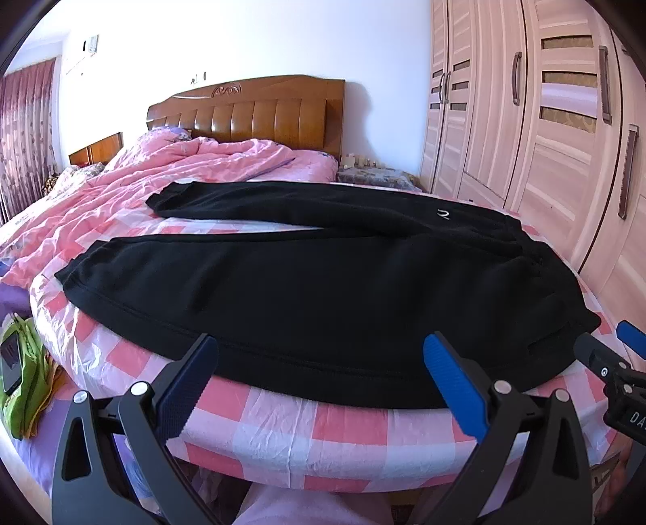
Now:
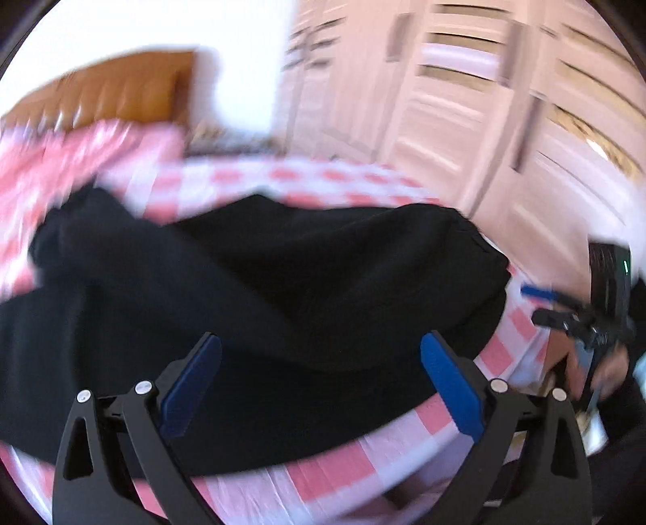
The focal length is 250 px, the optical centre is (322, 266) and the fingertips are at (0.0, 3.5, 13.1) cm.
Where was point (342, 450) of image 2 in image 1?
[370, 413]
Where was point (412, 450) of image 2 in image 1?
[429, 445]
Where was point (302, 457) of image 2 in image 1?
[334, 403]
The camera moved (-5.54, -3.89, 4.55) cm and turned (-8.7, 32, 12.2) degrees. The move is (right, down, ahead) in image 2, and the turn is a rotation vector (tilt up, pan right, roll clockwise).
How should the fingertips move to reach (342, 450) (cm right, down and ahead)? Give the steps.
Same point in image 1: (370, 413)
Lens distortion: too large to triangulate
Depth by eye ≈ 13.7 cm
Right of the camera ≈ 1.4 cm
Down from the camera ≈ 12.7 cm
From the fingertips = (right, down, depth) − fingertips = (1.4, 12.7, 13.7) − (0.0, 3.5, 13.1) = (1.4, 9.2, 0.6) cm
Would closing now pinch that exact spot? no
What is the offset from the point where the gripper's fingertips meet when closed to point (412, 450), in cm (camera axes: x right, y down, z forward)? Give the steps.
Same point in image 1: (429, 445)
Lens distortion: too large to triangulate
Depth by eye ≈ 14.1 cm
Right of the camera ≈ 6.8 cm
Down from the camera ≈ 13.9 cm
From the fingertips = (right, down, depth) − fingertips = (6.8, 13.9, 14.1) − (0.0, 3.5, 13.1) = (6.8, 10.4, 1.0) cm
Would closing now pinch that exact spot? no
